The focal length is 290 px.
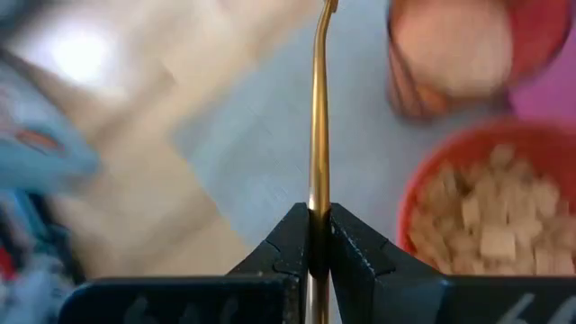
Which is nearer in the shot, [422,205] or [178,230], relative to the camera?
[422,205]

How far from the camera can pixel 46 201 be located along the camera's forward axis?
1.059 feet

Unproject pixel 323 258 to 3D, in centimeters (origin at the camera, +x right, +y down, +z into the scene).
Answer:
(1.0, 3.0, 9.3)

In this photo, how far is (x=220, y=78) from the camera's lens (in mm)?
302

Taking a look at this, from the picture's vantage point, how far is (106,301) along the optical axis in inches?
1.42

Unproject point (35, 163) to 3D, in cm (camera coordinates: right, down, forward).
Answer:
(-23.2, -0.1, 26.2)

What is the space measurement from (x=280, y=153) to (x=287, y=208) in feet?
0.171

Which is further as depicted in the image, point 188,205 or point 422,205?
point 188,205

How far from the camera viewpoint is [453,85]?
0.177 metres

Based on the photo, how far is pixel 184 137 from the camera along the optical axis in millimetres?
301

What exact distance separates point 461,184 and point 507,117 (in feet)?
0.255

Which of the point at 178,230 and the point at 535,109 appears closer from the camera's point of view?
the point at 535,109

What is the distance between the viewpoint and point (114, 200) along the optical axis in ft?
1.022

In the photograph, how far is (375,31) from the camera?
275 millimetres

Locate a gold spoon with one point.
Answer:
(317,135)

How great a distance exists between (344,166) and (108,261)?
26.3cm

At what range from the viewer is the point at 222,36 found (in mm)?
309

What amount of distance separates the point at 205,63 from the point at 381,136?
19.6cm
